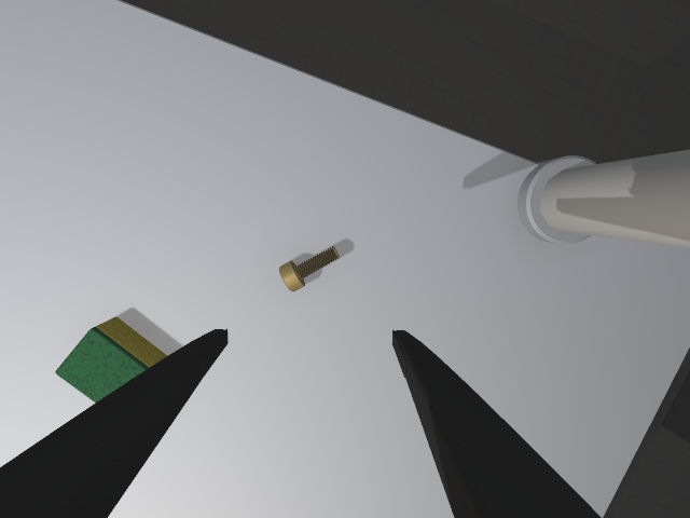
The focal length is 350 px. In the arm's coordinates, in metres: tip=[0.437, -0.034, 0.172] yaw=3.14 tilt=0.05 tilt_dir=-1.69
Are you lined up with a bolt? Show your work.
Bolt: at (298, 273)
Going straight down, the gripper lands at: (323, 268)
Offset right in the image ≈ -0.026 m
Offset up in the image ≈ -0.001 m
Image right, in the arm's axes = (cos(yaw), sin(yaw)) = (cos(3.14), sin(3.14)) = (-1.000, 0.002)
Image up, in the arm's axes = (-sin(yaw), cos(yaw)) = (-0.002, -1.000)
Move = offset right × image right + offset up × image up = -0.026 × (-1.000, 0.002) + (-0.001) × (-0.002, -1.000) = (0.026, 0.001) m
New position = tip + move = (0.437, -0.034) + (0.026, 0.001) = (0.463, -0.033) m
Length of the move = √(0.026² + 0.001²) = 0.026 m
Lined up (within 0.02 m)? 0.026 ≥ 0.02, so no
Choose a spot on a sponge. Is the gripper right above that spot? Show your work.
Sponge: at (108, 359)
Going straight down, the gripper lands at: (323, 268)
Offset right in the image ≈ -0.212 m
Offset up in the image ≈ -0.085 m
Image right, in the arm's axes = (cos(yaw), sin(yaw)) = (cos(3.14), sin(3.14)) = (-1.000, 0.002)
Image up, in the arm's axes = (-sin(yaw), cos(yaw)) = (-0.002, -1.000)
Move = offset right × image right + offset up × image up = -0.212 × (-1.000, 0.002) + (-0.085) × (-0.002, -1.000) = (0.212, 0.085) m
New position = tip + move = (0.437, -0.034) + (0.212, 0.085) = (0.649, 0.051) m
Length of the move = √(0.212² + 0.085²) = 0.228 m
Lined up (within 0.02 m)? 0.228 ≥ 0.02, so no
